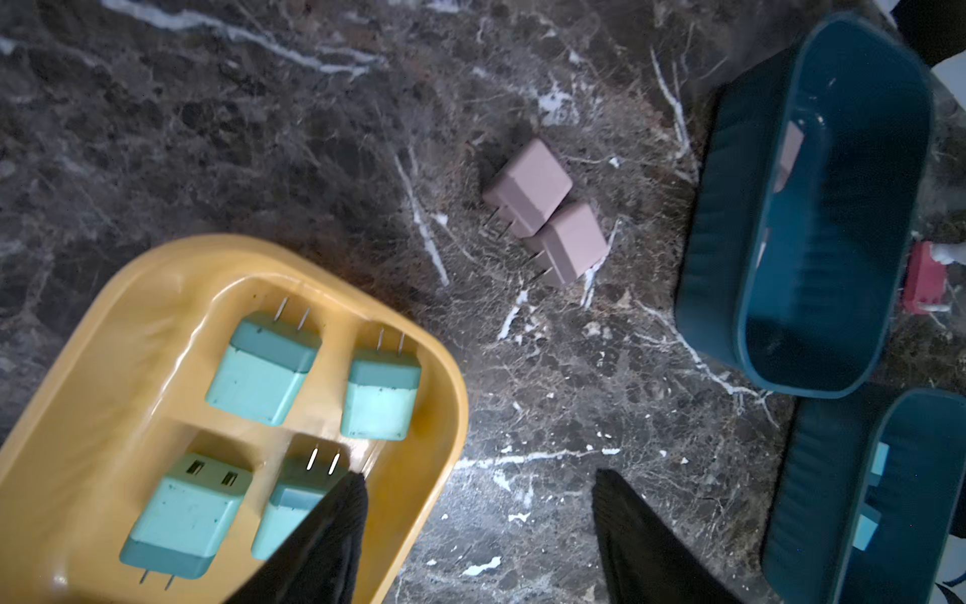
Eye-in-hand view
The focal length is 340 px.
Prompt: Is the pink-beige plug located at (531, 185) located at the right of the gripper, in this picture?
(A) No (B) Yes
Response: (B) Yes

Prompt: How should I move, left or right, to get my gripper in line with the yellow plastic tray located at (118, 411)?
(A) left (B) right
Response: (A) left

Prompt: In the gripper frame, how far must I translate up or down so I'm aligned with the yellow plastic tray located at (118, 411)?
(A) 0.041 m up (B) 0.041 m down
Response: (B) 0.041 m down

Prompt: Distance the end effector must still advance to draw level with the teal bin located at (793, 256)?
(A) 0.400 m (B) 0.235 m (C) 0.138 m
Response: (B) 0.235 m

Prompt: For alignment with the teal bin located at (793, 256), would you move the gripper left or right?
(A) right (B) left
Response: (A) right

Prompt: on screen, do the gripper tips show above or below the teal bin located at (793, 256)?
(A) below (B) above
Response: (A) below

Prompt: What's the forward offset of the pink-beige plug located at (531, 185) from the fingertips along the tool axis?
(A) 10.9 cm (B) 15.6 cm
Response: (B) 15.6 cm

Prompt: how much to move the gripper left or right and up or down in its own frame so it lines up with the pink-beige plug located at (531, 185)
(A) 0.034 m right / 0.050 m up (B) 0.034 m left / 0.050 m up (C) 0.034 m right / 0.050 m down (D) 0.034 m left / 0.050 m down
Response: (A) 0.034 m right / 0.050 m up

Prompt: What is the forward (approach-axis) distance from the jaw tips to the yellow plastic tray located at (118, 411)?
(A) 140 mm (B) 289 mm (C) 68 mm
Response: (C) 68 mm

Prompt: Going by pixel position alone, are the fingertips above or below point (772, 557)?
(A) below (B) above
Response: (B) above

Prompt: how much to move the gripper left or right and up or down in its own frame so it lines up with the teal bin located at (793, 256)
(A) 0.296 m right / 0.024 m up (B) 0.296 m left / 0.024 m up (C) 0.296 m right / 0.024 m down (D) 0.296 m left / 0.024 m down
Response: (C) 0.296 m right / 0.024 m down

